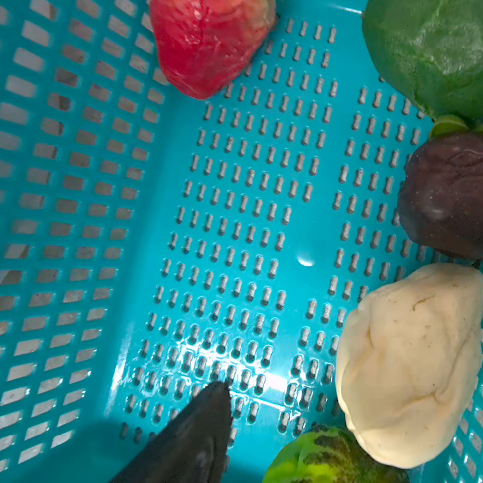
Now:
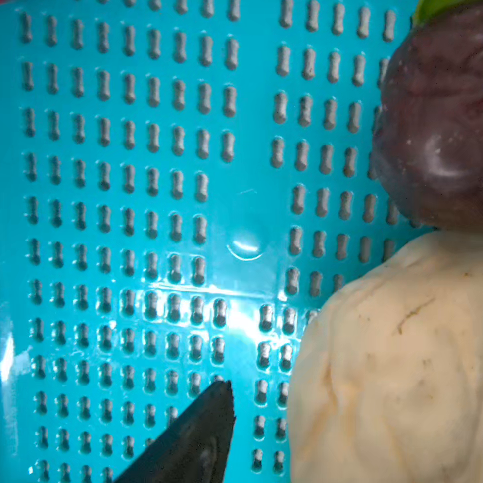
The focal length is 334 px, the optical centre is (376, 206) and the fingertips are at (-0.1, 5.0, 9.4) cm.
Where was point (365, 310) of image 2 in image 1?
[393, 297]
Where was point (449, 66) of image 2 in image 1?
[440, 160]
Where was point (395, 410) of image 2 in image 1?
[408, 349]
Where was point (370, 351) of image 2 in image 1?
[396, 318]
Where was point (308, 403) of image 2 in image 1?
[356, 345]
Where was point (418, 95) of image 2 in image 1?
[423, 171]
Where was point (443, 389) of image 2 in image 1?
[436, 343]
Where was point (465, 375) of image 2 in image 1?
[449, 338]
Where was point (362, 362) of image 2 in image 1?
[390, 324]
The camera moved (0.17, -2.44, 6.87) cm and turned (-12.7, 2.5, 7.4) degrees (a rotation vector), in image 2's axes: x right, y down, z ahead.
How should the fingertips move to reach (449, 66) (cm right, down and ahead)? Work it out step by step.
Same point in image 1: (440, 160)
Lens distortion: small
Without the rotation = (440, 160) rotated by (12.7, -2.5, -7.4) degrees = (417, 74)
Disparity in x = 417 - 449 = -32 px
Pixels from centre = 417 - 376 = 41 px
Depth = (focal length * move right - pixels from centre * move ahead) / disparity = (334 * 0.17 - 41 * 6.87) / (-32) = (56.78 - 281.67) / (-32) = -224.89 / (-32) = 7.0 cm
Right of the camera ≈ 1.5 cm
Down from the camera ≈ -2.8 cm
Offset = (right, down, depth) - fingertips = (1.5, -2.8, 7.0) - (-0.1, 5.0, 9.4) = (1.6, -7.8, -2.4) cm
Is that point where the fingertips would close? no
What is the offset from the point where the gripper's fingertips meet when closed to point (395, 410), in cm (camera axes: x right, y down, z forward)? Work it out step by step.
Same point in image 1: (408, 349)
Lens distortion: small
Without the rotation = (408, 349) rotated by (12.7, -2.5, -7.4) degrees = (404, 264)
Disparity in y = 264 - 410 = -146 px
Pixels from centre = 264 - 206 = 58 px
Depth = (focal length * move down - pixels from centre * move ahead) / disparity = (334 * (-2.44) - 58 * 6.87) / (-146) = (-814.96 - 398.46) / (-146) = -1213.42 / (-146) = 8.3 cm
Right of the camera ≈ 0.5 cm
Down from the camera ≈ 4.7 cm
Offset = (right, down, depth) - fingertips = (0.5, 4.7, 8.3) - (-0.1, 5.0, 9.4) = (0.6, -0.3, -1.1) cm
Is that point where the fingertips would close? yes
